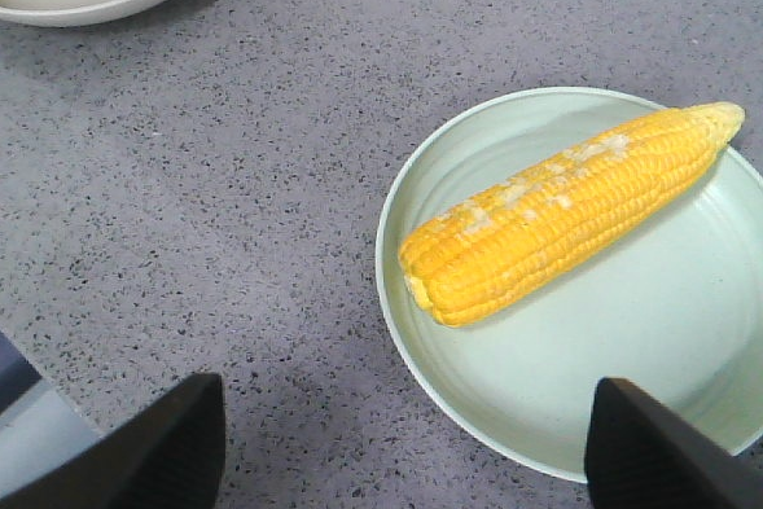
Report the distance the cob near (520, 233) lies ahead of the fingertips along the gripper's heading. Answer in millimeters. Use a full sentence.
In the gripper's forward direction, the gap from the tips to the cob near (520, 233) measures 152 millimeters.

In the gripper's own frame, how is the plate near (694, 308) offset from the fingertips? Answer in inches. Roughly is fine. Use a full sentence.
Measured from the fingertips in the gripper's frame, the plate near (694, 308) lies 5 inches right, 2 inches down and 7 inches forward.

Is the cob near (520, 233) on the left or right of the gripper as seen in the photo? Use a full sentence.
Relative to the end effector, the cob near (520, 233) falls on the right.

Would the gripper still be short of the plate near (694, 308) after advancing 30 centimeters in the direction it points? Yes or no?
no

